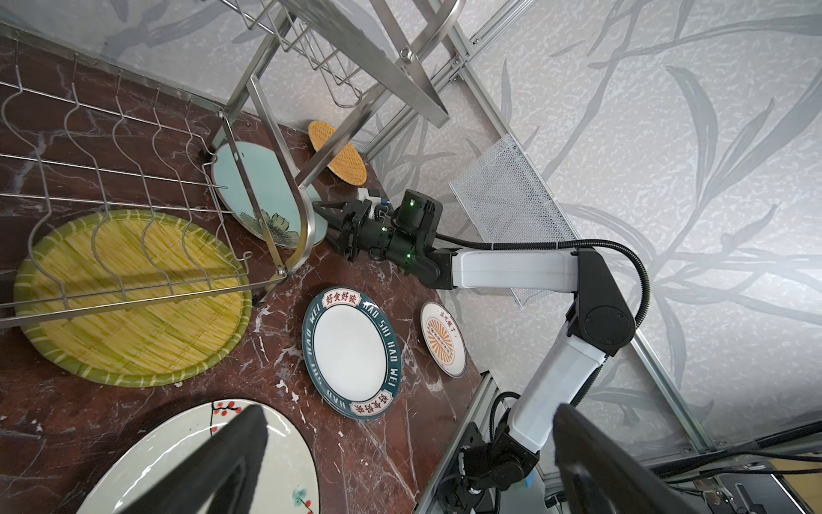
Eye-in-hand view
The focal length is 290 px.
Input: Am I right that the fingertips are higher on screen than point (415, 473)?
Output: yes
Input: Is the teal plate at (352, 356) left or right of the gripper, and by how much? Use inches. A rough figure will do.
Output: 3 inches to the left
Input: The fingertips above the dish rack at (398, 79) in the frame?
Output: no
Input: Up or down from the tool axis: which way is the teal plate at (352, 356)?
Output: down
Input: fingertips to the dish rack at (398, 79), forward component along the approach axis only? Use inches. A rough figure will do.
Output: roughly 5 inches
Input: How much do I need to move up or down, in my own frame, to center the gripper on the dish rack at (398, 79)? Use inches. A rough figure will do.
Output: 4 inches up
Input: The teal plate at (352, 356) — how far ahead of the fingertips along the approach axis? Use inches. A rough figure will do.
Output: roughly 11 inches
